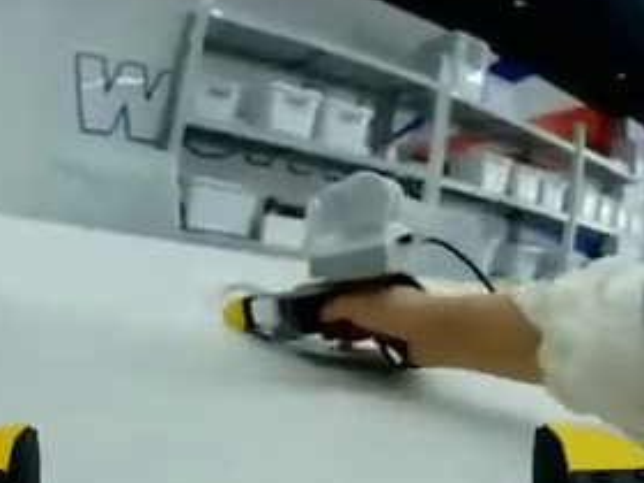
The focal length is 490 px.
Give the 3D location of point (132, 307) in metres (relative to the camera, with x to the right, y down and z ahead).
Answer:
(-0.171, 0.060, 0.415)

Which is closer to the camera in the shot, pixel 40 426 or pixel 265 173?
pixel 40 426

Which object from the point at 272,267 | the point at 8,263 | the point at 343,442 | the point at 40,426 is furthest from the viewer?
the point at 272,267

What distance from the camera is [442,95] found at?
2.220 metres

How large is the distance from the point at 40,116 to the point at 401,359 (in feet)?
8.245

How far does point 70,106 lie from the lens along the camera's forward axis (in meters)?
2.252

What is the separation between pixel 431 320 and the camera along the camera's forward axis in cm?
32.2

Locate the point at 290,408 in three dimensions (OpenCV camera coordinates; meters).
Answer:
(-0.016, 0.090, 0.253)

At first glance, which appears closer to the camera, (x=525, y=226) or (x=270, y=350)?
(x=270, y=350)

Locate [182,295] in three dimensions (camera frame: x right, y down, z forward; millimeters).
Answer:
(-151, 60, 514)

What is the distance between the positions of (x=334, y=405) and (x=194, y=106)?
7.047 feet

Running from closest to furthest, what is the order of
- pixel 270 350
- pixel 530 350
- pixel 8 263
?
pixel 530 350, pixel 270 350, pixel 8 263

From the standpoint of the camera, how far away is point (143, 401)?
0.219m

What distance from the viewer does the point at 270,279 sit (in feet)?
2.627

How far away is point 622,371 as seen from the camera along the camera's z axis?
22.4 centimetres

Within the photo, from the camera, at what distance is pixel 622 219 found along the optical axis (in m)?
3.038

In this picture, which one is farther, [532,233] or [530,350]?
[532,233]

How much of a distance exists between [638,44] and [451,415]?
12.743 feet

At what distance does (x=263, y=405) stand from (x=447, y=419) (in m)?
0.109

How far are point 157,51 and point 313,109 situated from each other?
3.253ft

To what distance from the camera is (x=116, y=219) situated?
204.7cm

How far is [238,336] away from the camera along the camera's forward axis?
15.21 inches

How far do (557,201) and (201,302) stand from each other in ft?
8.672
